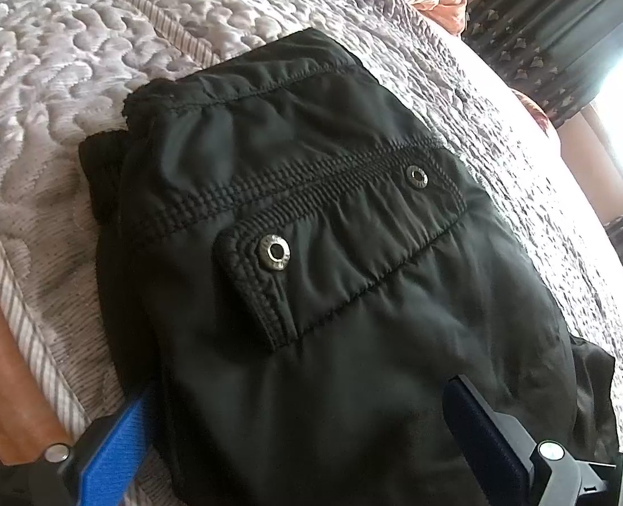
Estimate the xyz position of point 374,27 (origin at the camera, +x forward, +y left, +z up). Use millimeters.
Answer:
(366, -80, 286)

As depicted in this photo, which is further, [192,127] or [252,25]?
[252,25]

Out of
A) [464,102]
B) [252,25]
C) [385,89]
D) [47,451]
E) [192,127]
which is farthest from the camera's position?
[464,102]

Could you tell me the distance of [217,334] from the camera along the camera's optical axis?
9.7cm

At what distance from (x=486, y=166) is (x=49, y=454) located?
40.3 centimetres

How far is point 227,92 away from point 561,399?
0.739 ft

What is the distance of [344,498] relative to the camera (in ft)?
0.295

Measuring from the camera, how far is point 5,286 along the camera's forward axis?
3.45 inches

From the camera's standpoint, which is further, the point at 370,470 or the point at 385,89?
the point at 385,89

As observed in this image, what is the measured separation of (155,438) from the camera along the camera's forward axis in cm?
9.1

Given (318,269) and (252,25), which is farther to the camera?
(252,25)

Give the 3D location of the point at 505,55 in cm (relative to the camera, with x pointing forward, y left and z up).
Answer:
(230.2, -166.5, 173.6)

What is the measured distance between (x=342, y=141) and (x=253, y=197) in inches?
2.10

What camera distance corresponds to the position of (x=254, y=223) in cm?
11.0

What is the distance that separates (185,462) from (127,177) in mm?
94

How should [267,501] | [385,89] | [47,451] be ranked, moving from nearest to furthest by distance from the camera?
[47,451] < [267,501] < [385,89]

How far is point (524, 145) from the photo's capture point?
0.572 meters

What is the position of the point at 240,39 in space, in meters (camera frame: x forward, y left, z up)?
(0.207, 0.049, 0.151)

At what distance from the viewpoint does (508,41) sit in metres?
2.210

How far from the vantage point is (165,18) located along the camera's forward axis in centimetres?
19.5

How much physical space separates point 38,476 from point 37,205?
102 mm

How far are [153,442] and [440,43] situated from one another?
0.715m

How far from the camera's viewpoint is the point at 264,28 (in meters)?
0.222
